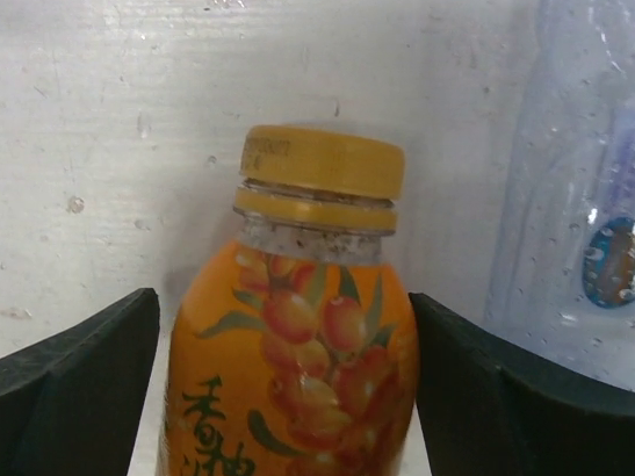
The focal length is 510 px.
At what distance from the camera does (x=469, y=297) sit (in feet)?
0.54

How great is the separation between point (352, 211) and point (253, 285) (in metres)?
0.03

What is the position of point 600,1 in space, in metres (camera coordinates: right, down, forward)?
(0.074, -0.062, 0.135)

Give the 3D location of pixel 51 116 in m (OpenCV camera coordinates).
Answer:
(-0.074, -0.034, 0.136)

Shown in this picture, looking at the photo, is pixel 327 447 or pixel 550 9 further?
pixel 550 9

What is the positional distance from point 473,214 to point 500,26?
0.05 metres

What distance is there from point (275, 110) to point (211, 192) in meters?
0.03

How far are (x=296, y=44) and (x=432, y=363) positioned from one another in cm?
8.9

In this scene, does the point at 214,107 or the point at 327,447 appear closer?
the point at 327,447

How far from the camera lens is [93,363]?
0.10 meters

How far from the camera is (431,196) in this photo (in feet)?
0.50

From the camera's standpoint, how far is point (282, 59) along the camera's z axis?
0.14 metres

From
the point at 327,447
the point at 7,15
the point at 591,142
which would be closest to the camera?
the point at 327,447

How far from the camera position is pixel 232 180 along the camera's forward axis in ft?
0.48

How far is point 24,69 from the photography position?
131mm

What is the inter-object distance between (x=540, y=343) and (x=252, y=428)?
111 millimetres

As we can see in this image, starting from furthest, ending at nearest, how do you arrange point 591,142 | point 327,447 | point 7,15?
point 591,142
point 7,15
point 327,447

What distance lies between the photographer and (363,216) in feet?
0.36

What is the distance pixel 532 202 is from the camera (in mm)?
153

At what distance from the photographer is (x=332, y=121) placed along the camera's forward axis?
0.465 feet

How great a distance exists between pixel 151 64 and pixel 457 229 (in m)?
0.10

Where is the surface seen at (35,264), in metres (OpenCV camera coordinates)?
(-0.088, 0.008, 0.152)

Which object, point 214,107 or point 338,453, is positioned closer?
point 338,453
